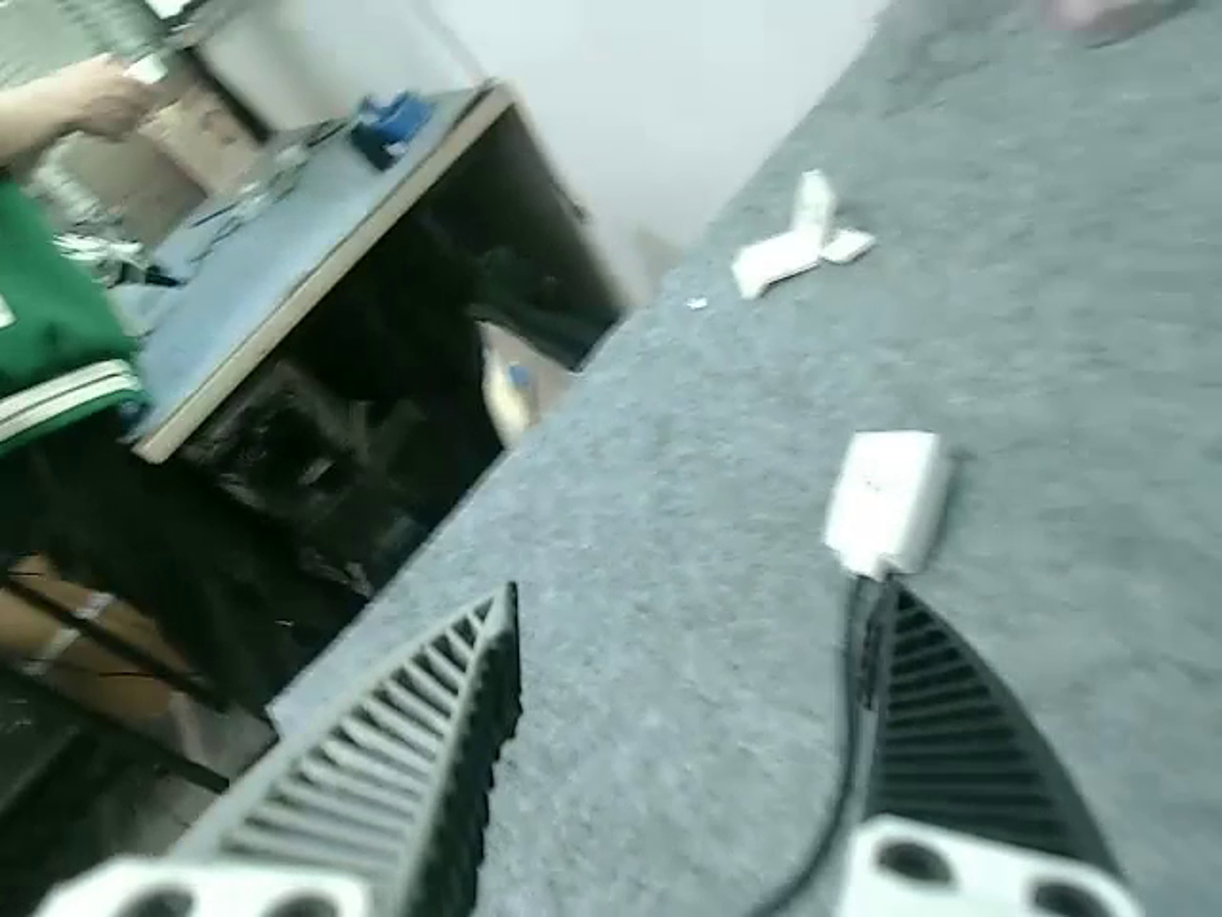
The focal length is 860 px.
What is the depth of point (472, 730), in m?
0.097
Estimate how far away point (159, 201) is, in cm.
186.3
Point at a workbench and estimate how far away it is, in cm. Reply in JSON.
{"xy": [287, 287], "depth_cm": 115.4}
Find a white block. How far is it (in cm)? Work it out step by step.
Pixel: (890, 503)
Endpoints: (869, 575), (905, 430)
Size in the image = sqrt((905 - 869)^2 + (575 - 430)^2) = 149 px
True size ≈ 5.0 cm
Distance = focal length * true size / size in the image = 860 * 5.0 / 149 = 28.9 cm
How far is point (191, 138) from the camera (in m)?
1.795
